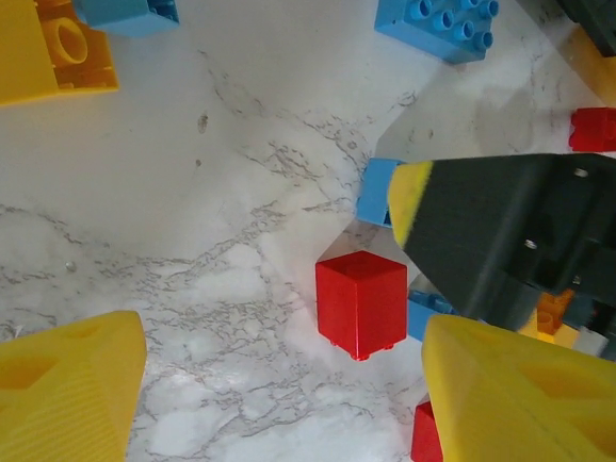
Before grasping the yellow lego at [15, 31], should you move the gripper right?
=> No.
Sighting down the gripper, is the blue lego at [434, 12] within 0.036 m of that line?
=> No.
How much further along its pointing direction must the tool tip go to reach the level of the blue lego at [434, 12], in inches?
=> 5.9 in.
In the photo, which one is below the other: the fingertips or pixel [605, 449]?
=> Pixel [605, 449].
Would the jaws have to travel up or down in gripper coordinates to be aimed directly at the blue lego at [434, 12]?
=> Up.
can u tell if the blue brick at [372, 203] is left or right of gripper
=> Right.
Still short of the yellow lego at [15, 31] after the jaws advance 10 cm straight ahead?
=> No.
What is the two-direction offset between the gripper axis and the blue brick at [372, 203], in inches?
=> Right by 1.7 in, then down by 1.2 in.
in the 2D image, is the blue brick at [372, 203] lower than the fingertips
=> No.
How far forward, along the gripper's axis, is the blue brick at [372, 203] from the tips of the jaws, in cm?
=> 11.4 cm.
